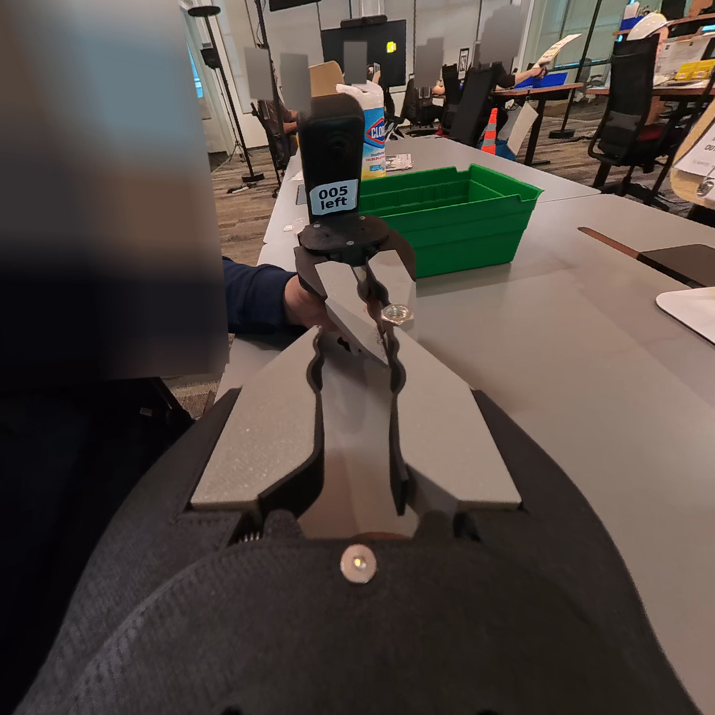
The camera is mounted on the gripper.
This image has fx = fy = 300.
(1) how far away is pixel (419, 434) from pixel (713, 212)
Report lengths in m. Reply in plain English.
Solution: 2.866 meters
(2) the depth at pixel (654, 109), in m? Reply in plain English.
Solution: Approximately 2.015 meters.
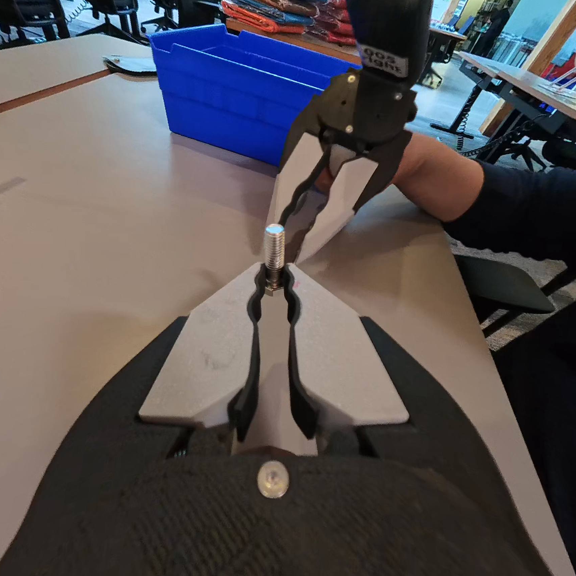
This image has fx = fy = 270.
(3) how far away is pixel (477, 89) from pixel (554, 504)
Report lengths in m. Reply in plain English.
Solution: 3.798 meters
(4) the depth at pixel (554, 504), in m? Reply in plain English.
Solution: Approximately 0.228 meters.
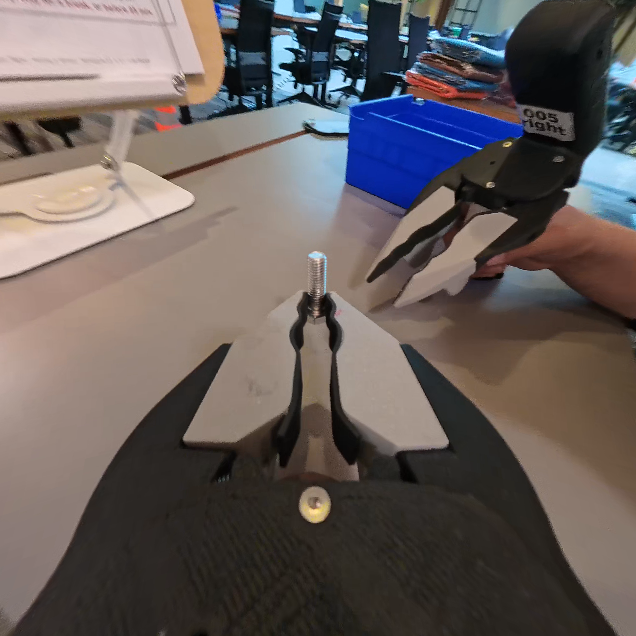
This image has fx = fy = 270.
(5) how far away is pixel (317, 67) from pixel (490, 436)
Report lengths in m. Reply in plain English.
Solution: 4.336 meters
(6) the depth at pixel (313, 136), in m? Reply in plain English.
Solution: Approximately 0.590 meters.
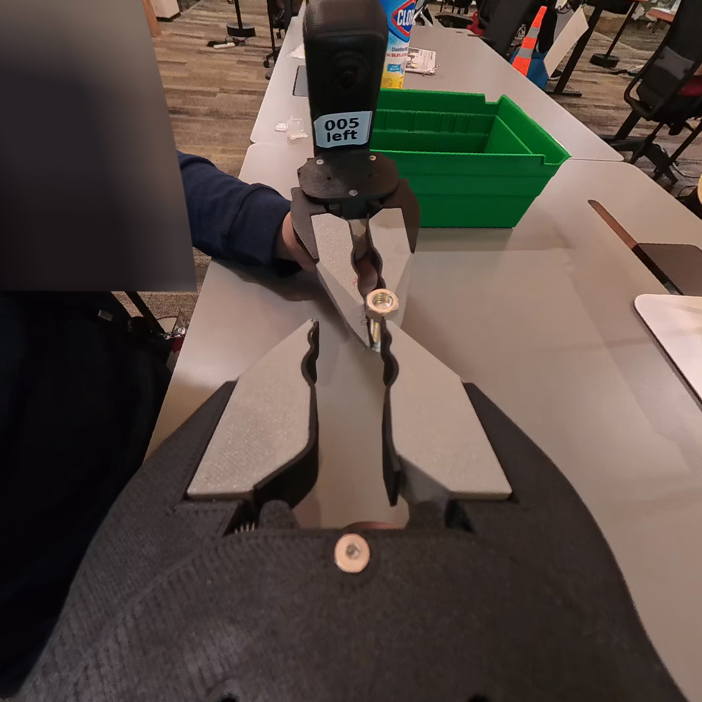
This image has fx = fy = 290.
(7) how far away is pixel (668, 336) from pixel (402, 186)
Report lengths in m. Reply in plain English.
Solution: 0.354 meters
(8) the depth at pixel (226, 404), in m? Reply in plain English.
Solution: Approximately 0.085 meters.
